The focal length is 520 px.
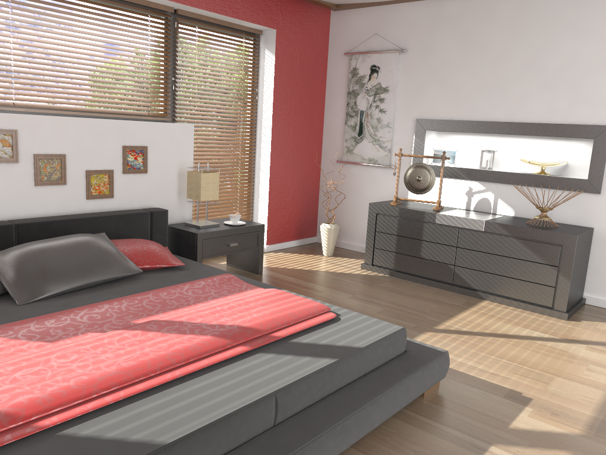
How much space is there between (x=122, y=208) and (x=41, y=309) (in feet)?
4.78

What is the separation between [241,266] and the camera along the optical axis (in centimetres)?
451

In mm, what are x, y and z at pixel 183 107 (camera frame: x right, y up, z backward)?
(-1004, 1009, -4417)

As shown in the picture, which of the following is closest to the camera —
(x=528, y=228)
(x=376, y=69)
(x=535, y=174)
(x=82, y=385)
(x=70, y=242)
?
(x=82, y=385)

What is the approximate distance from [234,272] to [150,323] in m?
2.19

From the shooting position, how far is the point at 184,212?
4246 mm

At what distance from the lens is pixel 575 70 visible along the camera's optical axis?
4.00 metres

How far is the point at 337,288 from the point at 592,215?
80.2 inches

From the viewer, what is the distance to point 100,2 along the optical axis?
149 inches

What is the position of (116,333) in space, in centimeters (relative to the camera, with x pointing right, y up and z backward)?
(-75, -42, -210)

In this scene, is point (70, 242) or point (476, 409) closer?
point (476, 409)

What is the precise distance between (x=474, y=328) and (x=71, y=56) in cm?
329

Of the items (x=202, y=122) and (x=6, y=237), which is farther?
(x=202, y=122)

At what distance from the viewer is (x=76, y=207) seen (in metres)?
3.55

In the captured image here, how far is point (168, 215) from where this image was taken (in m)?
4.13

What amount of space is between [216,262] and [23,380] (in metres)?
3.02

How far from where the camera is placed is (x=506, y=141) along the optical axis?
4628 millimetres

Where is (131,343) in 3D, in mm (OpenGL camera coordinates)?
(-659, -446, -2012)

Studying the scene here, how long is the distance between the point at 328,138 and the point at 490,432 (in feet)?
12.6

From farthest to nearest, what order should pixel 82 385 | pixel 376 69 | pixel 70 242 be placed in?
pixel 376 69
pixel 70 242
pixel 82 385

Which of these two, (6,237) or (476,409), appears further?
(6,237)

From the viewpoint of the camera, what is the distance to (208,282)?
2.87 meters

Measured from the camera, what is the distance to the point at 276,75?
16.2 feet
